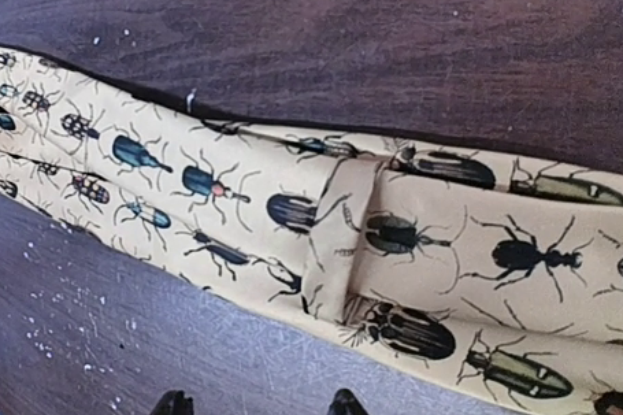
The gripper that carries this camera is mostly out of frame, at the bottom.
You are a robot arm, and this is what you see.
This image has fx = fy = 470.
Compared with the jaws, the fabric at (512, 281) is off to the right.
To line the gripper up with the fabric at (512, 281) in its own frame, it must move 2.0 cm up.
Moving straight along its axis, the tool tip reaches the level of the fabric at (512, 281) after 1.7 cm.
